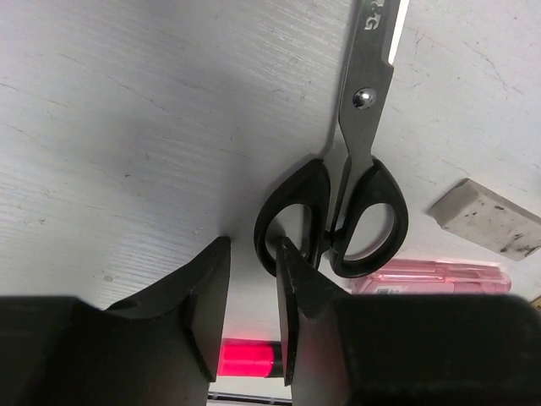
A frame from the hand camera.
left or right of the jaws: the black-handled scissors
Answer in a sentence.
Answer: Aligning the TCP with the black-handled scissors requires a shift to the right.
What lateral correction lines the TCP up with the grey eraser? Measure in millimetres. Answer in a sentence.
Answer: Centering the tool tip on the grey eraser calls for a sideways translation of 89 mm right.
How far is the black-handled scissors from me, looking through this camera? Measure in millimetres. Answer in a sentence.
Answer: The camera's distance to the black-handled scissors comes out to 123 mm.
